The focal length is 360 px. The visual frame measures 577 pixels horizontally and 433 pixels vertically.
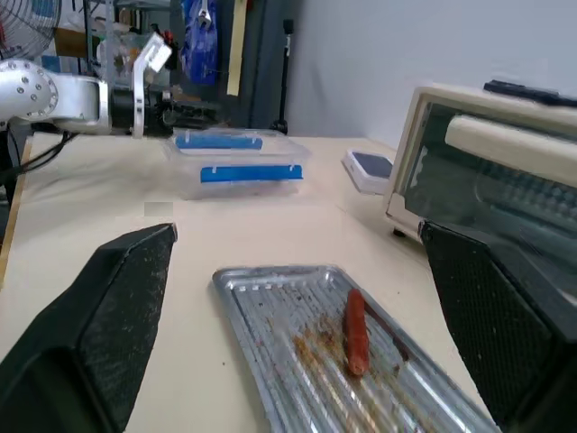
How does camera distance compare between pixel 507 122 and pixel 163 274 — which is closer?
pixel 163 274

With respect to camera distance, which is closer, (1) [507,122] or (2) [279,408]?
(2) [279,408]

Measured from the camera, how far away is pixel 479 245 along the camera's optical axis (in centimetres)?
7.4

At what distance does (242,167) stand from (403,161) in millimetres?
202

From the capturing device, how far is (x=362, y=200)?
1.937 ft

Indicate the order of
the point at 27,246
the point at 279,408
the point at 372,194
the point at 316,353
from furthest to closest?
the point at 372,194 > the point at 27,246 > the point at 316,353 > the point at 279,408

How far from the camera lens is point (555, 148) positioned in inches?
11.38

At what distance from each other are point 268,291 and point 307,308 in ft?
0.128

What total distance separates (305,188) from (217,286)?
32.1 centimetres

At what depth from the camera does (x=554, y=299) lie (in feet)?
0.199

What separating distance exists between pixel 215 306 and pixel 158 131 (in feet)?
0.802

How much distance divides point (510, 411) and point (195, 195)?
425 millimetres

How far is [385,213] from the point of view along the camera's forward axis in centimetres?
46.7

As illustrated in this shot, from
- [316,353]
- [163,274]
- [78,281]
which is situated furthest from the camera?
[316,353]

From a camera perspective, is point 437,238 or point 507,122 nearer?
point 437,238

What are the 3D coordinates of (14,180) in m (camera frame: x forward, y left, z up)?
(0.441, 0.333, 0.044)

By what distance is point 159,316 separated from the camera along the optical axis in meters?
0.087

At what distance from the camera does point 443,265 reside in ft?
0.293

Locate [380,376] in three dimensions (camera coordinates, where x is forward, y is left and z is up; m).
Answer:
(0.256, -0.071, -0.116)

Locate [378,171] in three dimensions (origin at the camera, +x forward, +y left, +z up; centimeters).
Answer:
(63.0, -16.8, 7.8)

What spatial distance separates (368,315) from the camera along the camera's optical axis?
0.319 meters

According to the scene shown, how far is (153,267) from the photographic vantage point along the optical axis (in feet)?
0.277

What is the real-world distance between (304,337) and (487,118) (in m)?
0.286
